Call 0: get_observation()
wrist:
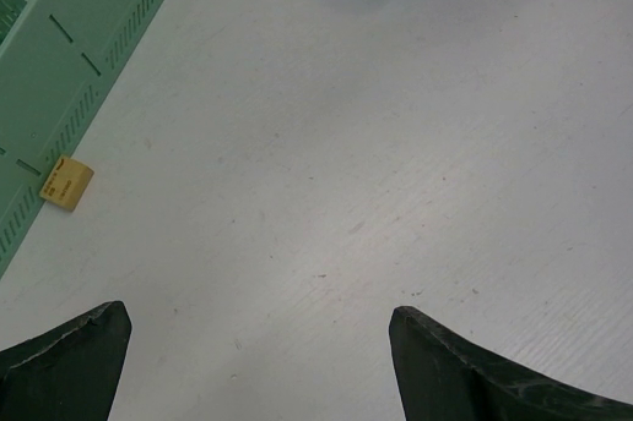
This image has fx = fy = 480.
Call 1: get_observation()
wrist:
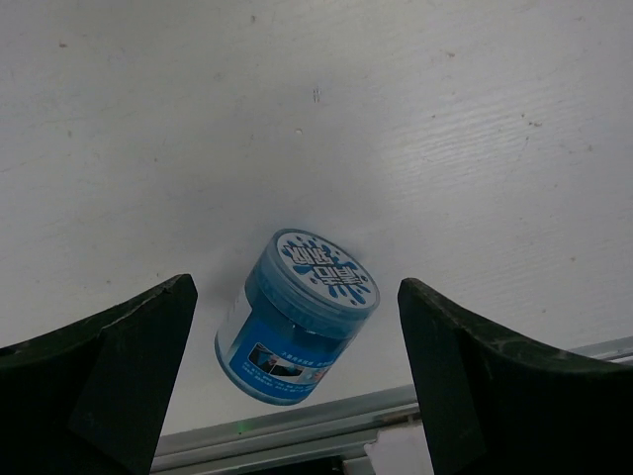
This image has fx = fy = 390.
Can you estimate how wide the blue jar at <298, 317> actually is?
5.9 cm

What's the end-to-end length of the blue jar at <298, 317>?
9.1 cm

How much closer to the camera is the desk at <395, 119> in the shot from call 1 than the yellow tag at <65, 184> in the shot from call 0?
12.4 cm

